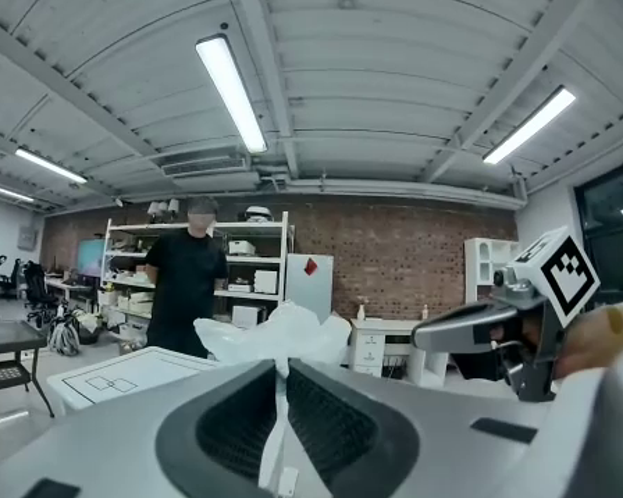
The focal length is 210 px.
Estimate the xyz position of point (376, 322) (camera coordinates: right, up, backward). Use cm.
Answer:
(86.3, -94.4, -265.6)

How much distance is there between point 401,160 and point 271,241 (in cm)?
219.8

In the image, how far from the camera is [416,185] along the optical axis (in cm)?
273.4

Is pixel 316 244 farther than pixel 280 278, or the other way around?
pixel 316 244

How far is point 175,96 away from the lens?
5.125ft

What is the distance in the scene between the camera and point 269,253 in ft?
9.86

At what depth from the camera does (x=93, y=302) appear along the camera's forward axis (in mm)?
2662

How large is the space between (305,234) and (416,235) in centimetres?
166.6

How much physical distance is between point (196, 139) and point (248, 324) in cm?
243.0

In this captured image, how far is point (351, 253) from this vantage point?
304.0cm

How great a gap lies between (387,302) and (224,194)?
2952 mm

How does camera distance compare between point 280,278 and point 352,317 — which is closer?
point 280,278

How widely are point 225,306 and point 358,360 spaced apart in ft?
6.38

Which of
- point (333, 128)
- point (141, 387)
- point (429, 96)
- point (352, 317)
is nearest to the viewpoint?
point (141, 387)

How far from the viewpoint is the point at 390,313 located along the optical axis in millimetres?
2890

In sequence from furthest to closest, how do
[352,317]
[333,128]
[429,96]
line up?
[352,317], [333,128], [429,96]

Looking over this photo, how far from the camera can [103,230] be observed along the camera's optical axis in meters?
3.14

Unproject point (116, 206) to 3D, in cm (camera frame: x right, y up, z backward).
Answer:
(-400.7, 95.9, -322.7)

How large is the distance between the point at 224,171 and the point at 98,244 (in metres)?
2.82

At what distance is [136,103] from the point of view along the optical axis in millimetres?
1500

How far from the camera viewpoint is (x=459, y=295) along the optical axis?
2904mm

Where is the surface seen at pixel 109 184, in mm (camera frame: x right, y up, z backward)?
(-4004, 1396, -2999)

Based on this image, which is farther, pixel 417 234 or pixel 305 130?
pixel 417 234
